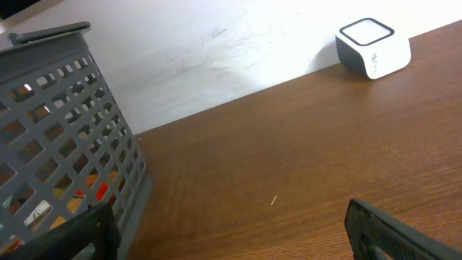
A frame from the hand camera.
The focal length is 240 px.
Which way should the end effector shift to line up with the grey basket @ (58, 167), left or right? left
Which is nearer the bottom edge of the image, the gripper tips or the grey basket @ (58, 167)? the gripper tips
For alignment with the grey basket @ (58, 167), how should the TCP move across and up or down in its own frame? 7.1 inches to the left, then 2.7 inches down
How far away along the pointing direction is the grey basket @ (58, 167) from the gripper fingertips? 5.2 inches
